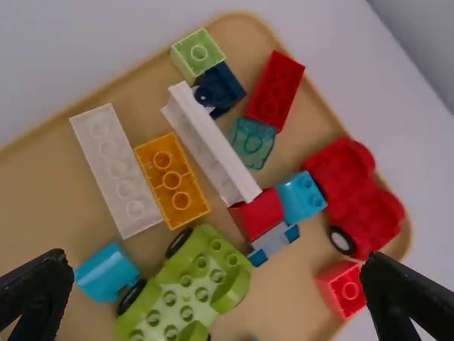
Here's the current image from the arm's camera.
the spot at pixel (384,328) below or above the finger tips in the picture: below
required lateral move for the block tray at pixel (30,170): left
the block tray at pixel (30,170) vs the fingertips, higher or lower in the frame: higher
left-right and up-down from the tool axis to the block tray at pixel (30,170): left: 13.7 cm, down: 3.3 cm
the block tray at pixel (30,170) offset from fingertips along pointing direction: 12.5 cm
